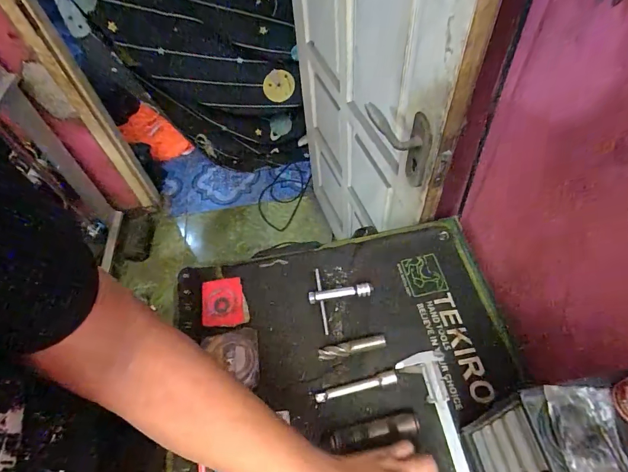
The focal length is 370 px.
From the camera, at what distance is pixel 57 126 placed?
131.8 cm

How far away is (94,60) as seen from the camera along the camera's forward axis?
53.90 inches

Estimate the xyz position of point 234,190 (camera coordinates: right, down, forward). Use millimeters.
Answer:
(-393, -223, 1807)

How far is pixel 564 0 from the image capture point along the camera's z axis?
0.38 meters

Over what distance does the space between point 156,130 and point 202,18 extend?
893mm

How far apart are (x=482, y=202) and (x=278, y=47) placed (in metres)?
1.07

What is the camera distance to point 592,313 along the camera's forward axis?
0.54m

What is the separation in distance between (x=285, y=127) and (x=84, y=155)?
2.707 feet

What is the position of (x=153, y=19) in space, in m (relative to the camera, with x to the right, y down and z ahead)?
(-0.550, -0.741, 1.258)

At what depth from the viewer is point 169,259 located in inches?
65.55

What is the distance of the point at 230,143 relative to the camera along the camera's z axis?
1.84 metres

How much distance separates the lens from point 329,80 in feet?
3.22

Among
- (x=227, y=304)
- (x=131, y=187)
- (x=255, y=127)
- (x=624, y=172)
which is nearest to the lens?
(x=624, y=172)

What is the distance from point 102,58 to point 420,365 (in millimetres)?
1488

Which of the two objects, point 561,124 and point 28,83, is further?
point 28,83

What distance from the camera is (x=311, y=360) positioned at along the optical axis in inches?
22.51

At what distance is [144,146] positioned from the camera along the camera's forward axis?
1.77m

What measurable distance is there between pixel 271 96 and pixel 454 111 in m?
1.19

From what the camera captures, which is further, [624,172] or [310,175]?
[310,175]

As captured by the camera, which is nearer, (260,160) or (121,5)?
(121,5)

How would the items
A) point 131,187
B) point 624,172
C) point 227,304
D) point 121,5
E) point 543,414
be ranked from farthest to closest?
point 131,187
point 121,5
point 227,304
point 624,172
point 543,414

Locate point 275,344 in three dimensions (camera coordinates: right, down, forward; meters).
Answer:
(-0.062, 0.174, 0.591)

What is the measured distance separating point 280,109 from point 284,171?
0.30 metres
